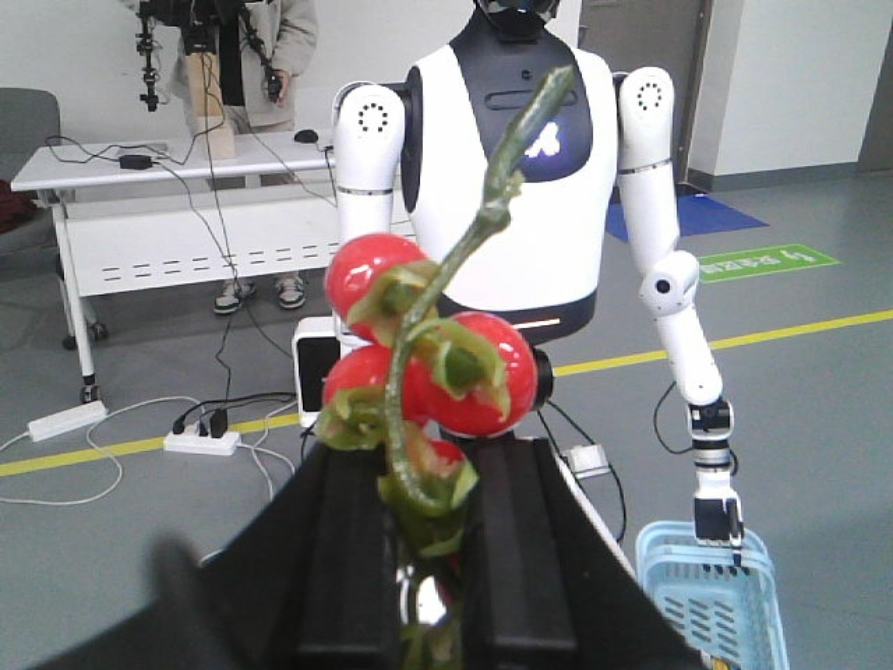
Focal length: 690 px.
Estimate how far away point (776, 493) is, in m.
1.965
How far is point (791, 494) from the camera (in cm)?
195.7
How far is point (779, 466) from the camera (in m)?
2.064
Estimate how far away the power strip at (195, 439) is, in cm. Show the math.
True size ≈ 22.3 cm
Edge pixels: (165, 437), (236, 443)
Size in pixels = √((236 − 165)² + (443 − 437)²) = 71 px
Distance = focal length × true size ÷ size in pixels = 690 × 22.3 ÷ 71 = 216.7 cm
